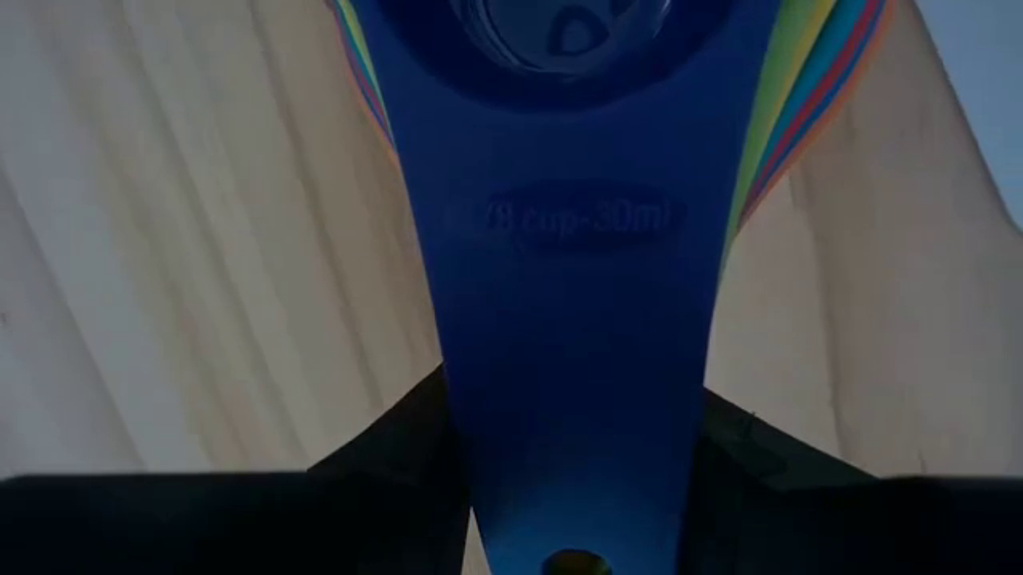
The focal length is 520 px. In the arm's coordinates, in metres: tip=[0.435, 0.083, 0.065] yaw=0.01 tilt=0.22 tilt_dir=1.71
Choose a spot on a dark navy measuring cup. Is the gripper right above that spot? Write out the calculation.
Dark navy measuring cup: at (574, 304)
Where the gripper would land: (562, 382)
Error right in the picture ~ -0.002 m
Error up in the picture ~ 0.024 m
Picture right, in the arm's axes = (cos(yaw), sin(yaw)) = (cos(0.01), sin(0.01)) = (1.000, 0.010)
Picture up, in the arm's axes = (-sin(yaw), cos(yaw)) = (-0.010, 1.000)
Move = error right * picture right + error up * picture up = -0.002 * (1.000, 0.010) + 0.024 * (-0.010, 1.000) = (-0.002, 0.024) m
New position = tip + move = (0.435, 0.083) + (-0.002, 0.024) = (0.433, 0.107) m
Length of the move = sqrt((-0.002)**2 + 0.024**2) = 0.024 m
Lined up (within 0.02 m)? 0.024 >= 0.02, so no
